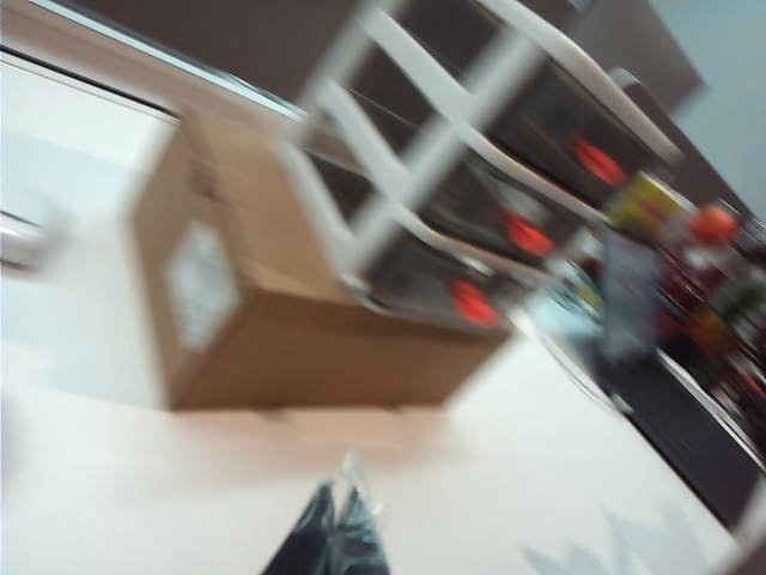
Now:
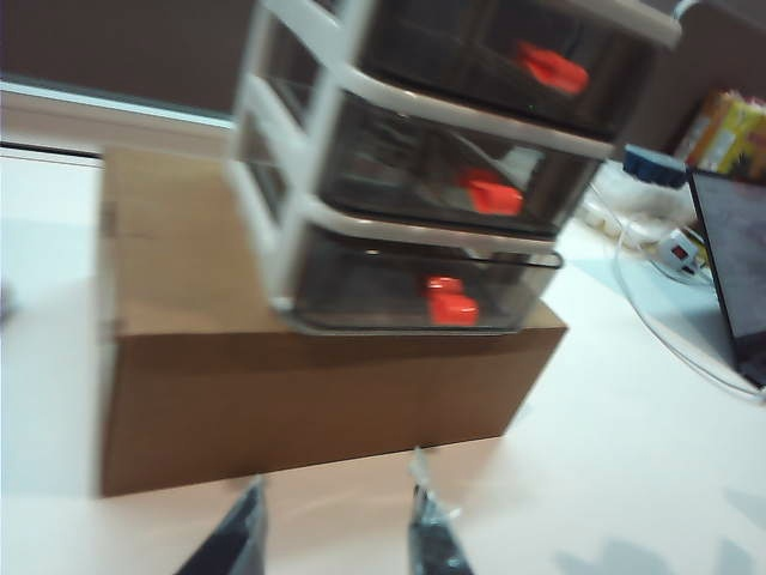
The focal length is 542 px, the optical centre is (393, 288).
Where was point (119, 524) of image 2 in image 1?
[187, 434]
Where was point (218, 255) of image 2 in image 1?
[291, 227]
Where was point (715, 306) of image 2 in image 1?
[590, 333]
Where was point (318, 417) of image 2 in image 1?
[342, 373]
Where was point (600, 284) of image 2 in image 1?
hidden
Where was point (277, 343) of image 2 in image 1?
[344, 312]
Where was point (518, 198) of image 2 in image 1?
[536, 240]
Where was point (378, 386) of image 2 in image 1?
[391, 357]
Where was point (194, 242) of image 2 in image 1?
[270, 211]
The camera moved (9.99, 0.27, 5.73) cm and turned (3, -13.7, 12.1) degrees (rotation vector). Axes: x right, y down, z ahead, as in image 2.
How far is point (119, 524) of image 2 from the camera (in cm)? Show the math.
Match in image 1: (187, 434)
Lens distortion: small
With the camera's turn undone = (187, 434) rotated by (-3, 13.7, -12.1) degrees = (358, 482)
Disparity in x = 358 - 119 = 239 px
Pixels from centre = 358 - 393 = -35 px
Depth = (focal length * move right - pixels from centre * move ahead) / disparity = (542 * 9.99 - (-35) * 5.73) / 239 = (5414.58 - (-200.55)) / 239 = 5615.13 / 239 = 23.5 cm
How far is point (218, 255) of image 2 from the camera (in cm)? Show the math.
Match in image 1: (291, 227)
Lens distortion: small
With the camera's turn undone = (291, 227) rotated by (-3, 13.7, -12.1) degrees = (414, 265)
Disparity in x = 414 - 218 = 196 px
Pixels from centre = 414 - 393 = 21 px
Depth = (focal length * move right - pixels from centre * move ahead) / disparity = (542 * 9.99 - 21 * 5.73) / 196 = (5414.58 - 120.33) / 196 = 5294.25 / 196 = 27.0 cm
